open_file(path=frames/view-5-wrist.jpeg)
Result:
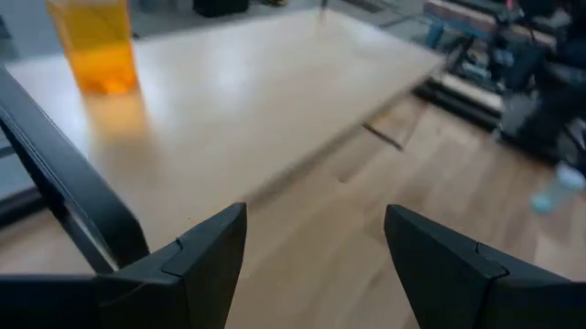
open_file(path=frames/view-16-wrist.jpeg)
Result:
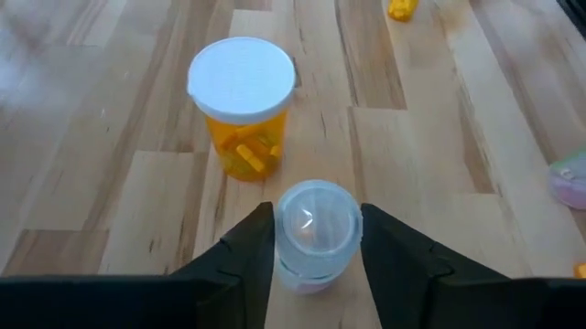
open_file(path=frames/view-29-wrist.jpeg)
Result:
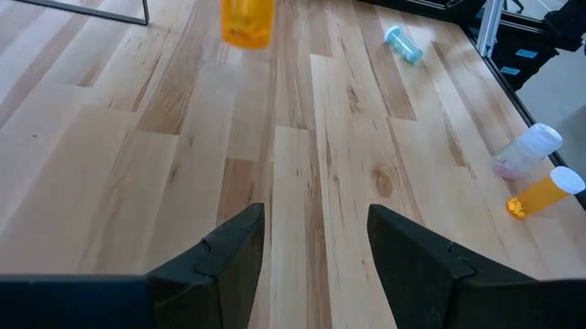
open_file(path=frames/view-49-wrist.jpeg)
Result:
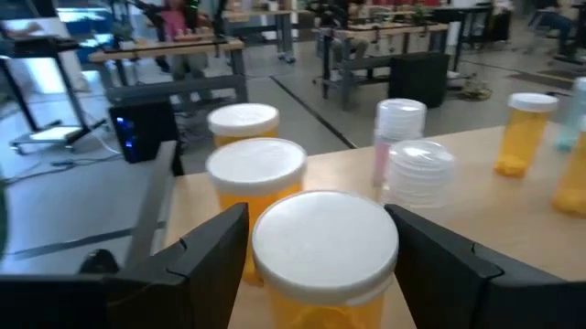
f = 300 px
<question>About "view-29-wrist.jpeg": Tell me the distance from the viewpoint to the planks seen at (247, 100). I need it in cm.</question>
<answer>32.1cm</answer>
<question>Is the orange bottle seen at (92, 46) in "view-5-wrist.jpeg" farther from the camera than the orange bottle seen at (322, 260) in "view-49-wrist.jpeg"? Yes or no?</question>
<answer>yes</answer>
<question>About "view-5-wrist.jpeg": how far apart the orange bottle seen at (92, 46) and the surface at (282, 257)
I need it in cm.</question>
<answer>23.3cm</answer>
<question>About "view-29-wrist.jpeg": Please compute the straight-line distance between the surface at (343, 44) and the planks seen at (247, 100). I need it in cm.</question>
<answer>20.2cm</answer>
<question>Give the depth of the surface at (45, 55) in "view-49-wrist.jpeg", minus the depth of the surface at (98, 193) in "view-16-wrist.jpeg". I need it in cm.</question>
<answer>253.2cm</answer>
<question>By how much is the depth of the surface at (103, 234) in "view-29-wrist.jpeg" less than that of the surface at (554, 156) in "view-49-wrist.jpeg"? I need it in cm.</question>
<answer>5.7cm</answer>
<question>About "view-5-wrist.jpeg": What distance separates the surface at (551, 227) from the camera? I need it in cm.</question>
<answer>39.0cm</answer>
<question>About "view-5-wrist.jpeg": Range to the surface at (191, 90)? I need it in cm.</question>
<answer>22.2cm</answer>
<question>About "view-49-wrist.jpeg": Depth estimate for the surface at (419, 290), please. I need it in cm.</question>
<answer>8.2cm</answer>
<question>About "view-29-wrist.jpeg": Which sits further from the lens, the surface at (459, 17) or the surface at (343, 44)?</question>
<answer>the surface at (459, 17)</answer>
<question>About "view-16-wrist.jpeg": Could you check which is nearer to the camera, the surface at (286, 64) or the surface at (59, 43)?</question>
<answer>the surface at (286, 64)</answer>
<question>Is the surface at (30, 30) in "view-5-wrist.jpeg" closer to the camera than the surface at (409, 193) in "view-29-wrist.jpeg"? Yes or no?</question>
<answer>no</answer>
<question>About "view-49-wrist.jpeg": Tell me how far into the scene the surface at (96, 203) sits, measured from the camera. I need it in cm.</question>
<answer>205.6cm</answer>
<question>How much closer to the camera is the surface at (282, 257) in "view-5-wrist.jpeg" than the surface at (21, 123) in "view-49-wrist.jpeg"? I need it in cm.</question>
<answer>305.3cm</answer>
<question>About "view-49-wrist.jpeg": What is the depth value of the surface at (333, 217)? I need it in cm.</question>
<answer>9.7cm</answer>
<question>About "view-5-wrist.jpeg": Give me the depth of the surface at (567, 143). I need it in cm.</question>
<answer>50.2cm</answer>
